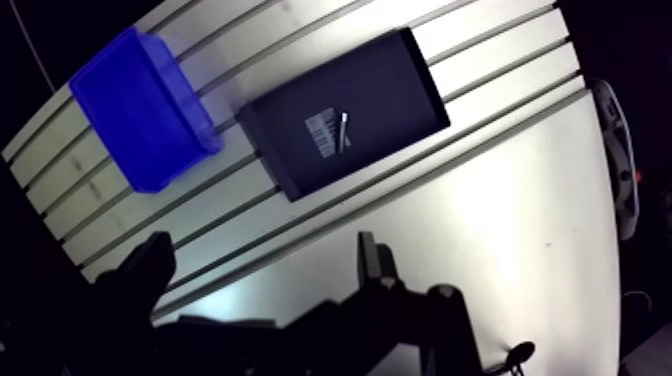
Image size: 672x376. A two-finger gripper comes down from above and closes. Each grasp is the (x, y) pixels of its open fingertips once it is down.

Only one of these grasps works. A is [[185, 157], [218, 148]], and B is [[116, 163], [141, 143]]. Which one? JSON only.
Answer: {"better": "B", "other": "too_narrow"}

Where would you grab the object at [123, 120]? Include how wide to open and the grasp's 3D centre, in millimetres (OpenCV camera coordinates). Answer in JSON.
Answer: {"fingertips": [[153, 87], [188, 75]], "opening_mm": 44, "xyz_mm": [-172, -125, 369]}

